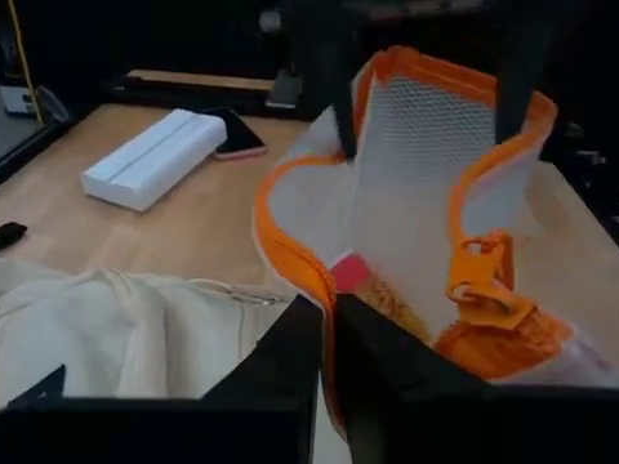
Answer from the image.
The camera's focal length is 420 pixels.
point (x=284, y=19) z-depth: 217 millimeters
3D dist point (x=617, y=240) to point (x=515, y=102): 410 millimeters
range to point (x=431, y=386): 59 millimeters
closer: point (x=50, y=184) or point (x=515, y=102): point (x=515, y=102)
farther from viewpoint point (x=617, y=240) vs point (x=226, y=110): point (x=226, y=110)
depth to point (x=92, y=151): 571 millimeters
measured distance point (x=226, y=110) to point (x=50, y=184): 294 millimeters
